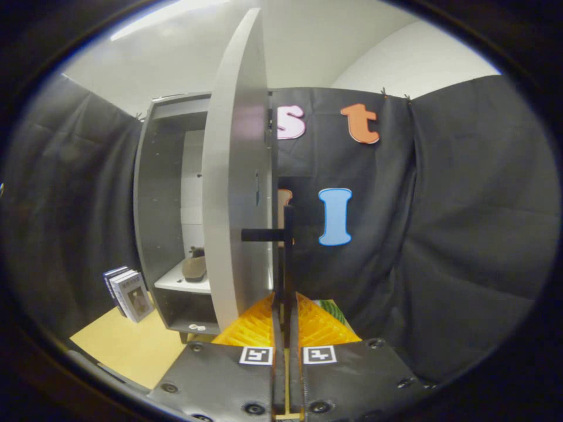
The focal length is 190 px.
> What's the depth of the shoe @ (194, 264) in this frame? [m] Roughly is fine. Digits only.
0.48
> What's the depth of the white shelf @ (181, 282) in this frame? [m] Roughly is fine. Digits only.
0.47
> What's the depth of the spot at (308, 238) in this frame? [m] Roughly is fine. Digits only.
0.86
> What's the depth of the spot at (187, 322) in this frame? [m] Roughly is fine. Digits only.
0.49
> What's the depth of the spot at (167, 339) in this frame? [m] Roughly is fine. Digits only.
0.48
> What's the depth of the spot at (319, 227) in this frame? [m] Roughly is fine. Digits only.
0.85
